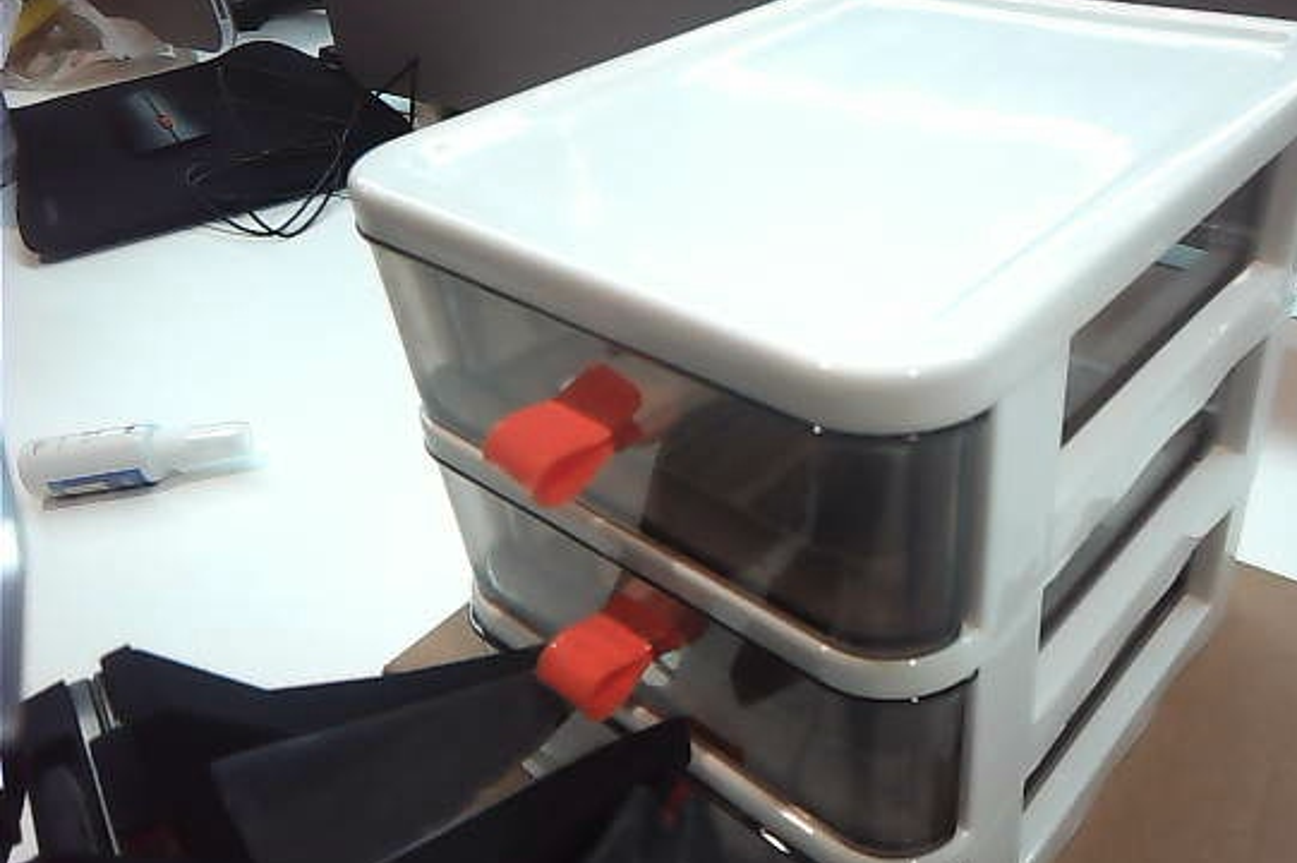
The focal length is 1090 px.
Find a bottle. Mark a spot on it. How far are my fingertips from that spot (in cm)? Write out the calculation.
Where the fingertips would meet: pixel (678, 838), depth ≈ 9.6 cm
Bottle: pixel (133, 456), depth ≈ 53.8 cm
Forward = object depth - fingertip depth = 53.8 - 9.6 = 44.2 cm
Right of the fingertips ≈ -30.9 cm
Down from the fingertips ≈ -1.6 cm
Straight-line distance = sqrt(forward^2 + right^2 + down^2) = sqrt(44.2^2 + (-30.9)^2 + (-1.6)^2) = 54.0 cm
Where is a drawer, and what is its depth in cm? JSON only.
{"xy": [864, 157], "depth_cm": 19.5}
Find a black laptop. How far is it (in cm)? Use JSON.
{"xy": [195, 116], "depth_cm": 91.3}
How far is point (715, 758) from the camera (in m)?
0.213
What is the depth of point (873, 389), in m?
0.138
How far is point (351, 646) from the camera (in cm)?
45.3
